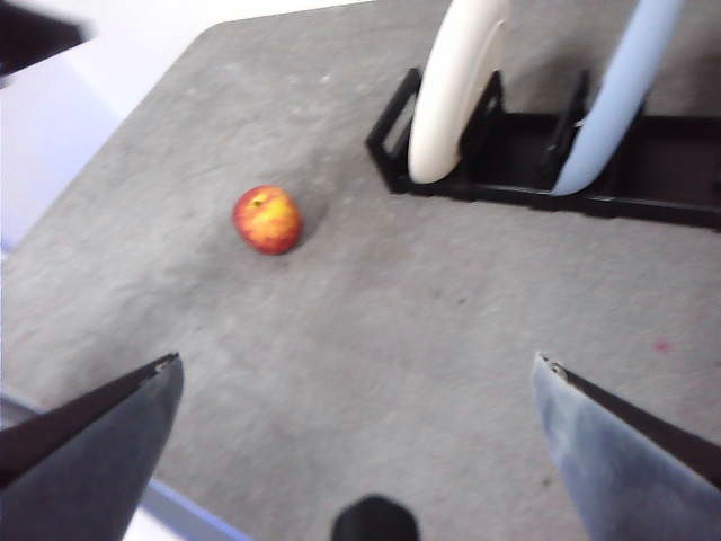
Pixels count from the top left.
Using the blue plate located at <614, 95> as the baseline, is the apple located at <268, 220> closer to the camera or farther from it?
(A) farther
(B) closer
=> A
In which horizontal direction in the image must the apple located at <268, 220> be moved to line up with the gripper?
(A) left
(B) right
=> B
Horizontal direction for moving the blue plate located at <614, 95> to the yellow plate located at <456, 91>? (left/right)
(A) left
(B) right
=> A
Would a 60 cm forward shift leave the gripper's fingertips short of the yellow plate located at <456, 91>?
(A) Yes
(B) No
=> B
